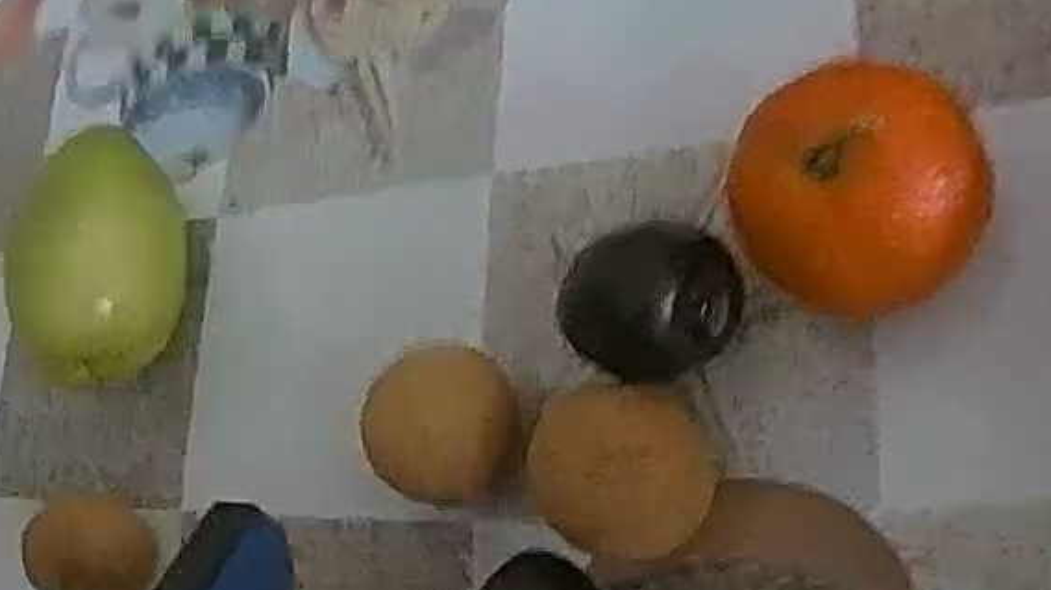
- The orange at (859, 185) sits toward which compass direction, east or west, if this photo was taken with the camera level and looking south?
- west
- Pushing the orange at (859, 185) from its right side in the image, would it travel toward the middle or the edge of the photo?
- the middle
